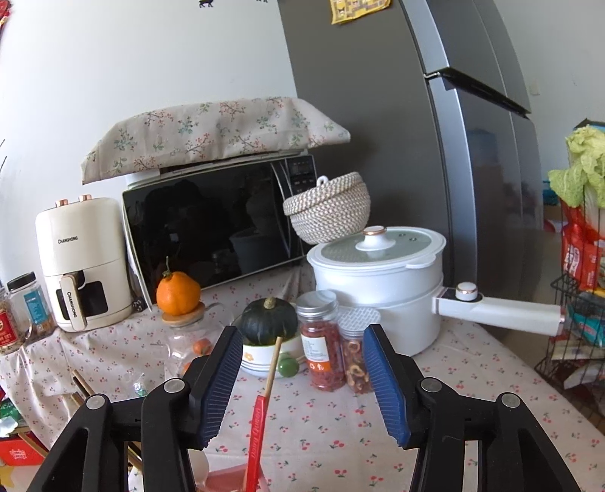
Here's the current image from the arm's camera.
the point at (459, 130) observed depth: 48 centimetres.
the point at (240, 285) range from camera: 65 centimetres.
distance camera to the point at (507, 164): 63 centimetres.
the point at (243, 184) depth: 58 centimetres.
